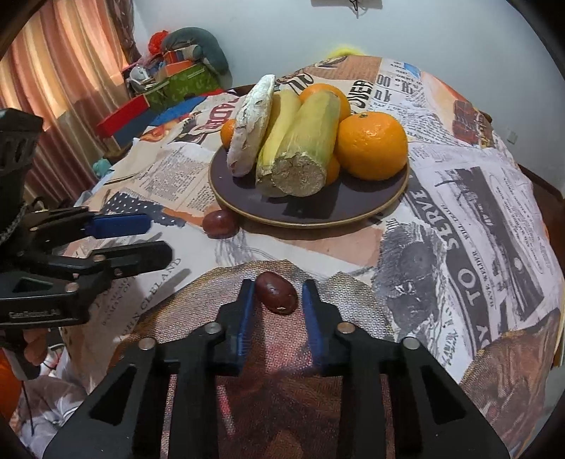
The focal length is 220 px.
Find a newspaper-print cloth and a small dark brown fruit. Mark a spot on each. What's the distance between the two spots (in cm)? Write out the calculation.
Newspaper-print cloth: at (458, 268), depth ≈ 11.1 cm
Small dark brown fruit: at (275, 292), depth ≈ 11.7 cm
Gap across the image ≈ 12.7 cm
Depth gap = 11.7 - 11.1 = 0.6 cm
Distance = sqrt(gap across the image^2 + depth gap^2) = sqrt(12.7^2 + 0.6^2) = 12.7 cm
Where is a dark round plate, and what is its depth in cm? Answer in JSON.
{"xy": [350, 200], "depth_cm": 16.4}
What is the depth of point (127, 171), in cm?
33.2
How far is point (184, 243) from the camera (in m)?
0.17
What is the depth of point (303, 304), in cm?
11.0
